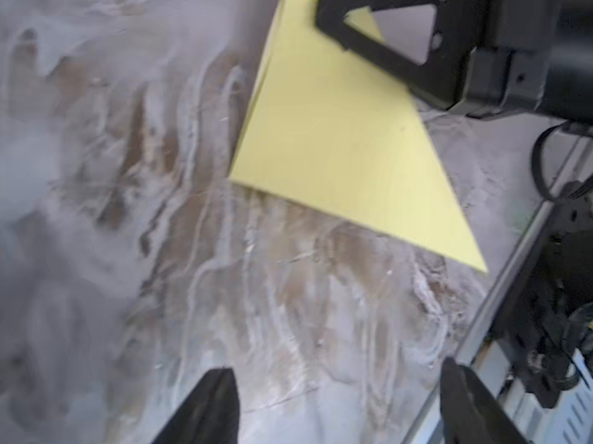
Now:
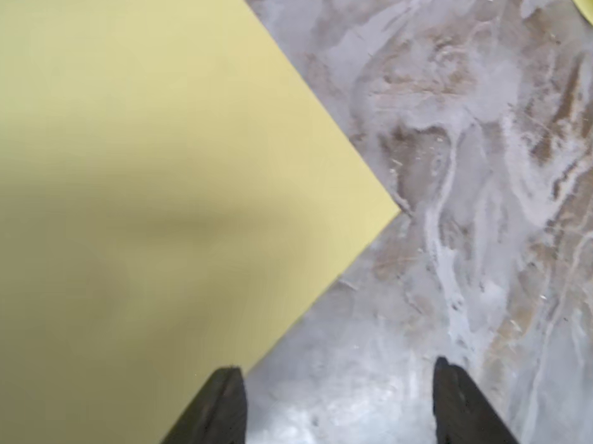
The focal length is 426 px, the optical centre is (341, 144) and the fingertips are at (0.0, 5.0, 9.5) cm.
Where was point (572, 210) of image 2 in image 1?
[173, 254]
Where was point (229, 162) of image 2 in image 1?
out of view
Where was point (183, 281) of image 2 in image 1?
out of view
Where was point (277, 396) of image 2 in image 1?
out of view
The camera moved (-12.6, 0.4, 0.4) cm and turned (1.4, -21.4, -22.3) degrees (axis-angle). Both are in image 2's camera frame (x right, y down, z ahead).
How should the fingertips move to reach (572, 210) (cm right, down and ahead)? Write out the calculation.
Match in image 1: (173, 254)
Lens distortion: small
With the camera's turn undone = (173, 254) rotated by (-1.4, 21.4, 22.3) degrees = (308, 218)
Shift in x = 308 - 572 = -264 px
Pixels from centre = 308 - 341 = -33 px
Depth = (focal length × move right - pixels from centre × move ahead) / shift = (426 × (-12.6) - (-33) × 0.4) / (-264) = (-5367.6 - (-13.2)) / (-264) = -5354.4 / (-264) = 20.3 cm
Right of the camera ≈ 11.0 cm
Down from the camera ≈ 2.9 cm
From the fingertips = (right, down, depth) - fingertips = (11.0, 2.9, 20.3) - (0.0, 5.0, 9.5) = (11.0, -2.1, 10.8) cm
Would the fingertips close on that exact spot? no
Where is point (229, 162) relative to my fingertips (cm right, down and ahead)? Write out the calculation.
Match in image 1: out of view, so can't triangulate
Estimated depth ≈ 15.1 cm
Right of the camera = (x - centre x) × depth / focal length = (229 - 341) × 15.1 / 426 = -4.0 cm
Down from the camera = (y - centre y) × depth / focal length = (162 - 144) × 15.1 / 426 = 0.6 cm
From the fingertips = (right, down, depth) - fingertips = (-4.0, 0.6, 15.1) - (0.0, 5.0, 9.5) = (-4.0, -4.4, 5.6) cm
Would the fingertips close on that exact spot? no
